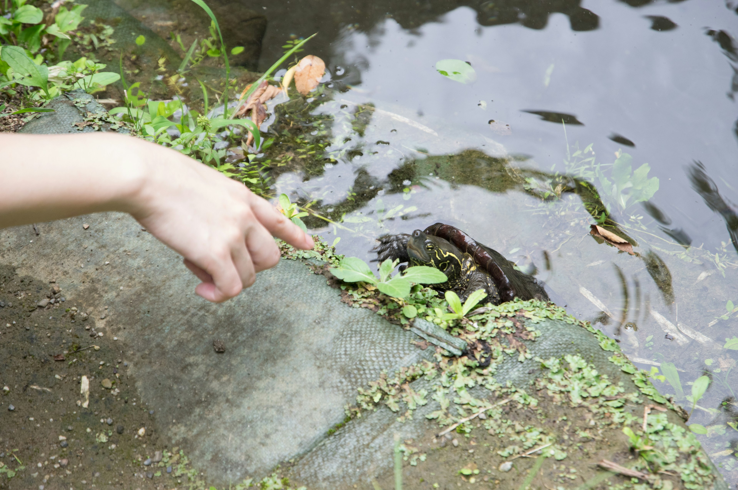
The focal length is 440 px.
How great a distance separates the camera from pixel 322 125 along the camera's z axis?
4352 mm

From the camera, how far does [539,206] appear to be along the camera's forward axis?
3908mm

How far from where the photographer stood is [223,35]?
5328 mm

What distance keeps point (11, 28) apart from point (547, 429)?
511cm

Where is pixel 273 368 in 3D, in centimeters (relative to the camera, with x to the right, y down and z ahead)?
(-45, 59, 209)

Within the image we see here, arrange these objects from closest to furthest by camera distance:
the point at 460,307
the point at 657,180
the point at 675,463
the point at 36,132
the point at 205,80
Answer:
the point at 675,463
the point at 460,307
the point at 36,132
the point at 657,180
the point at 205,80

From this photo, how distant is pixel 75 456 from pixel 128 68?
437 centimetres

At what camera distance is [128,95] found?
3.62m

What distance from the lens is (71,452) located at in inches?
72.1

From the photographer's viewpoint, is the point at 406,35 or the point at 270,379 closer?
the point at 270,379

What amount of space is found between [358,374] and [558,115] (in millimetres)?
3722

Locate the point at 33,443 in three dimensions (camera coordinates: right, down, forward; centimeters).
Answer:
(-140, 83, 183)

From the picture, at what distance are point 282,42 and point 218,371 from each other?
4502 mm

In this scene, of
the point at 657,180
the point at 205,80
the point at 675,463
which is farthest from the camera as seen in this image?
the point at 205,80

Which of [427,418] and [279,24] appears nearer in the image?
[427,418]

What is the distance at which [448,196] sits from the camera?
3.91m

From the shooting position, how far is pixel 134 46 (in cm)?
505

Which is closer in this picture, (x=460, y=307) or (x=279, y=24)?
(x=460, y=307)

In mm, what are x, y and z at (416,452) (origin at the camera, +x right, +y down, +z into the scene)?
(197, 861, 1815)

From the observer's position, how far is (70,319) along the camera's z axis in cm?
221

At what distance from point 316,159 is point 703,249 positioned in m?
3.44

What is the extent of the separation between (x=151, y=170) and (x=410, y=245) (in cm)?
243

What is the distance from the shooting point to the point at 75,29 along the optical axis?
442 cm
